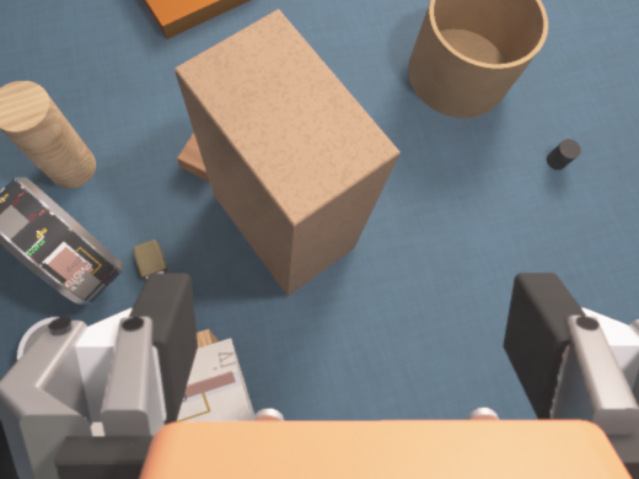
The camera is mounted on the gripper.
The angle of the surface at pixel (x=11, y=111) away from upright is 90°.
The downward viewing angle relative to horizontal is 74°.
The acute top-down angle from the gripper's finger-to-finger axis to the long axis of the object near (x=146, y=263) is 68°.
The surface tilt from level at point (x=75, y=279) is 59°.
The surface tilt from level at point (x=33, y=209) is 2°.
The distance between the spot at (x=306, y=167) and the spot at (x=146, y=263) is 7 in.
